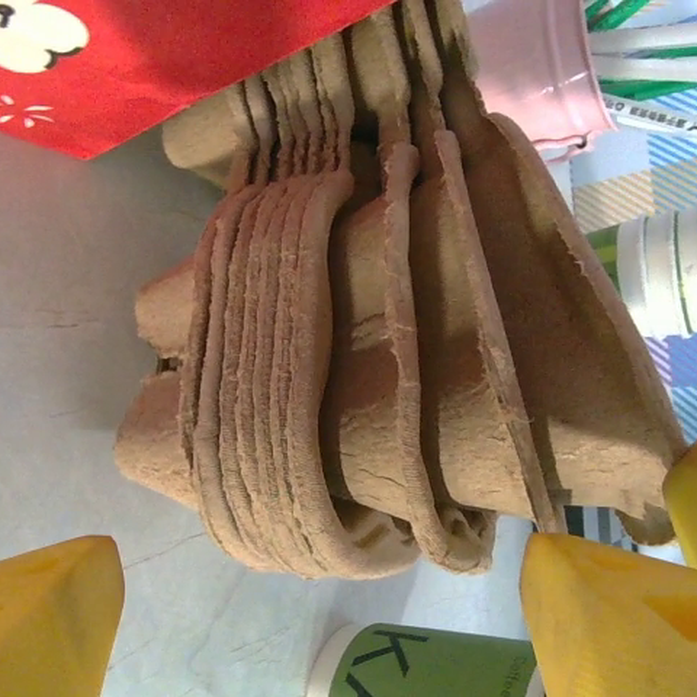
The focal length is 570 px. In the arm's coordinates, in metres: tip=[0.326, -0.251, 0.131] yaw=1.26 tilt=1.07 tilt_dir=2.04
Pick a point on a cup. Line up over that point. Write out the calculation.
Cup: pixel (376, 659)
Where the gripper would land: (6, 528)
Gap right in the image ≈ 0.140 m
Gap up in the image ≈ -0.061 m
Image right, in the arm's axes = (cos(yaw), sin(yaw)) = (cos(1.26), sin(1.26)) = (0.306, 0.952)
Image up, in the arm's axes = (-sin(yaw), cos(yaw)) = (-0.952, 0.306)
Move = gap right · image right + gap up · image up = 0.140 · (0.306, 0.952) + (-0.061) · (-0.952, 0.306) = (0.101, 0.115) m
Goal = tip + move = (0.326, -0.251) + (0.101, 0.115) = (0.427, -0.136) m
Length of the move = √(0.101² + 0.115²) = 0.153 m
Already lined up (within 0.02 m)? 0.153 ≥ 0.02, so no
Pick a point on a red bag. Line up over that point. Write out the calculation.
Red bag: pixel (70, 76)
Where the gripper would land: (6, 528)
Gap right in the image ≈ -0.019 m, ignoring height (the point only appears right of the landing spot because of the viewpoint)
Gap up in the image ≈ 0.111 m
Image right, in the arm's axes = (cos(yaw), sin(yaw)) = (cos(1.26), sin(1.26)) = (0.306, 0.952)
Image up, in the arm's axes = (-sin(yaw), cos(yaw)) = (-0.952, 0.306)
Move = gap right · image right + gap up · image up = -0.019 · (0.306, 0.952) + 0.111 · (-0.952, 0.306) = (-0.111, 0.016) m
Goal = tip + move = (0.326, -0.251) + (-0.111, 0.016) = (0.215, -0.235) m
Length of the move = √((-0.111)² + 0.016²) = 0.112 m
Already lined up (within 0.02 m)? 0.112 ≥ 0.02, so no
